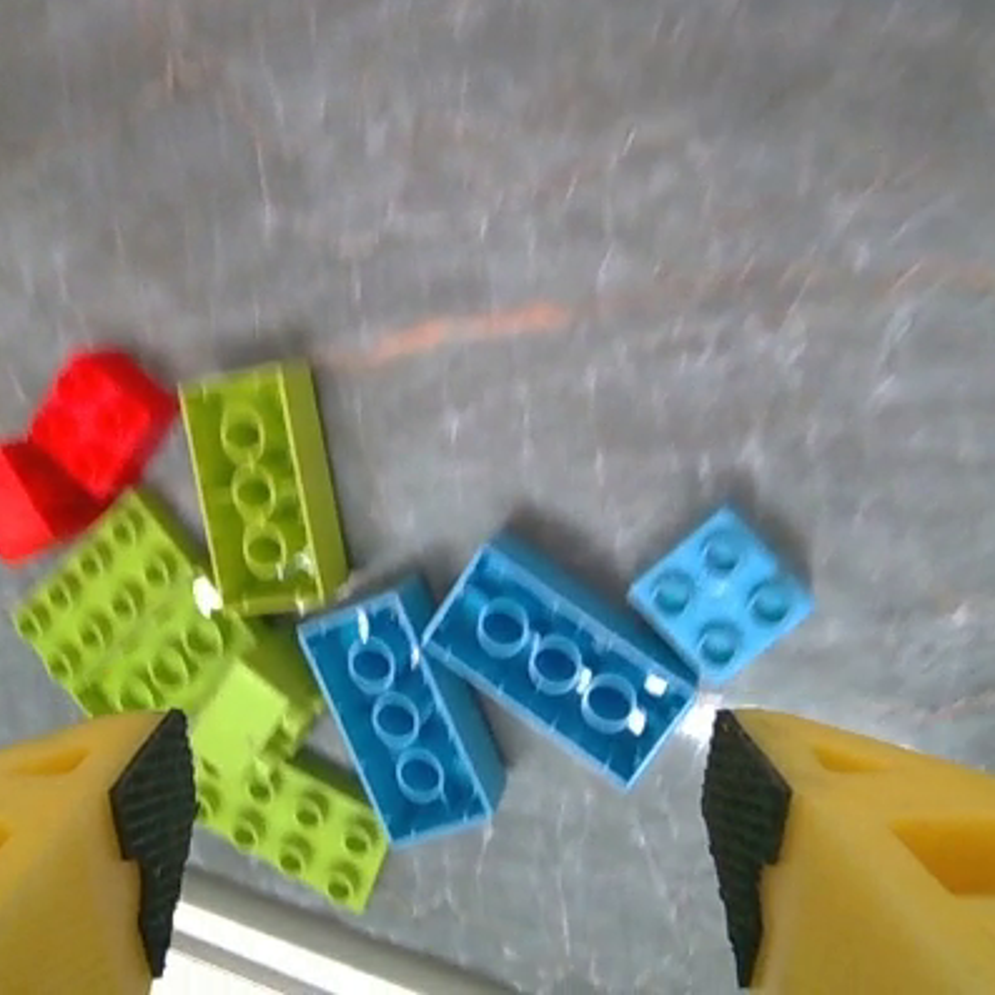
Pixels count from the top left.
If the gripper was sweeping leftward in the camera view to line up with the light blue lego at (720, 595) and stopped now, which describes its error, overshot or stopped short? overshot
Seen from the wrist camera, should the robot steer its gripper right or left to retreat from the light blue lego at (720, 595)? left
